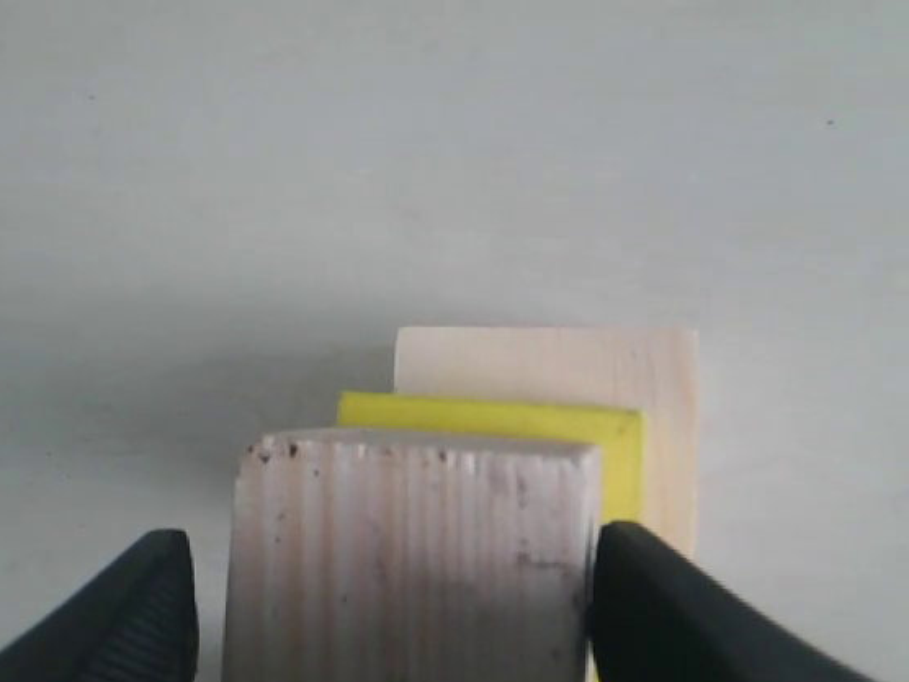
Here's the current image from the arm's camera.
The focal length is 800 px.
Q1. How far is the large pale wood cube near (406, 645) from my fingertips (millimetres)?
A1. 18 mm away.

